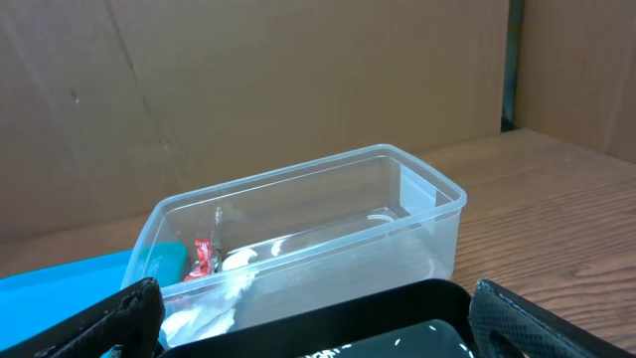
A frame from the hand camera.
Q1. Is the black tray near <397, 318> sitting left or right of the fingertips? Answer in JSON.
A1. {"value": "right"}

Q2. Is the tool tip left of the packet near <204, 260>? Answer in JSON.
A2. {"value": false}

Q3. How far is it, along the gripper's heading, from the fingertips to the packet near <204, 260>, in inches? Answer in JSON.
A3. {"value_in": 8.9}

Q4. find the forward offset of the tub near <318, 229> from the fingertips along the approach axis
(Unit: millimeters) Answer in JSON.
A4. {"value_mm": 318}

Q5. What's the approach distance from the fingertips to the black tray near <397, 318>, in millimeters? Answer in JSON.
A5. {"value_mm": 138}

